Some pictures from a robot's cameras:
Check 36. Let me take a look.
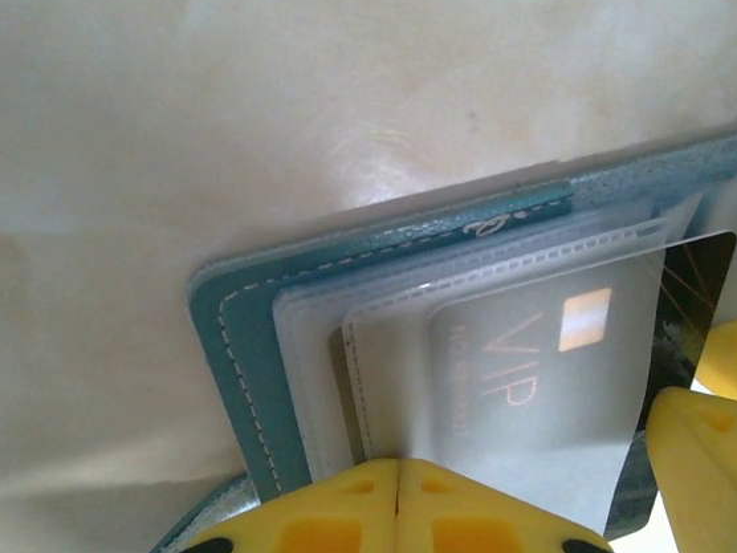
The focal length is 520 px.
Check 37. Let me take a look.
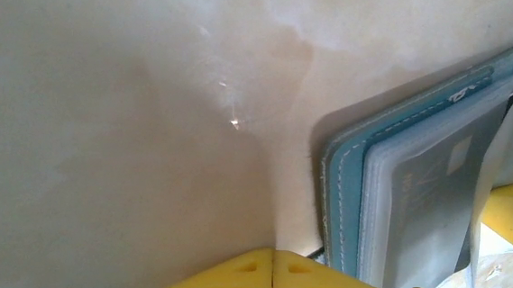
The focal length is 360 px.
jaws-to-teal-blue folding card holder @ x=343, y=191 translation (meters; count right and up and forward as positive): (0.02, 0.02, 0.00)
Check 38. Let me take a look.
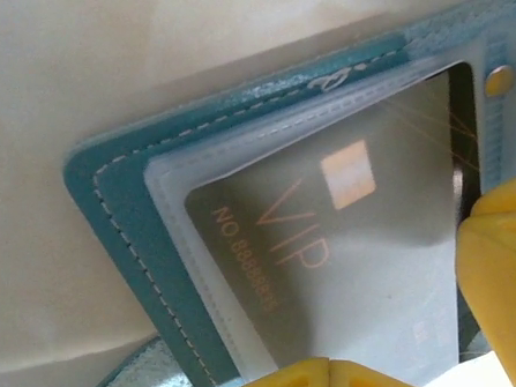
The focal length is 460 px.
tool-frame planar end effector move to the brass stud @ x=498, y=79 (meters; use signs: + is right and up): (0.03, 0.06)
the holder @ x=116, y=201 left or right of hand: left
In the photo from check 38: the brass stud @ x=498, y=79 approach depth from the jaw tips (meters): 0.02
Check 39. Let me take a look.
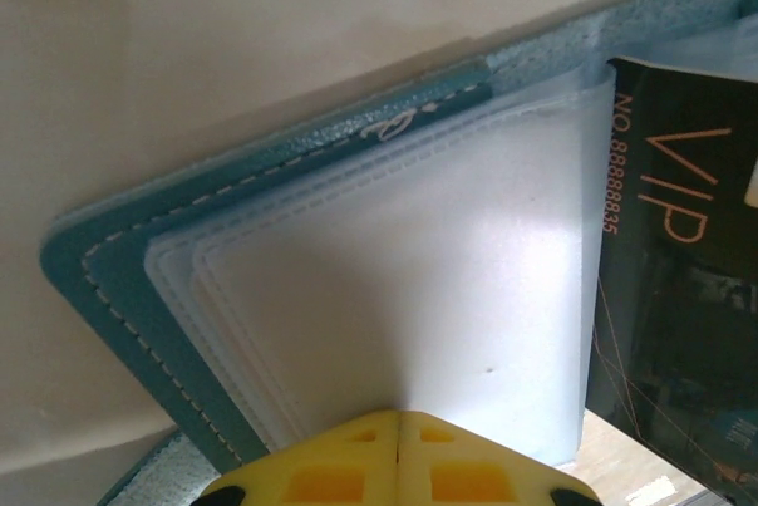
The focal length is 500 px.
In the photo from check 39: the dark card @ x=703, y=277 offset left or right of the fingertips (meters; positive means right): 0.05
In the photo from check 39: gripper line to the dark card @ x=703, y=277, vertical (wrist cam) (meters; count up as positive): 0.04
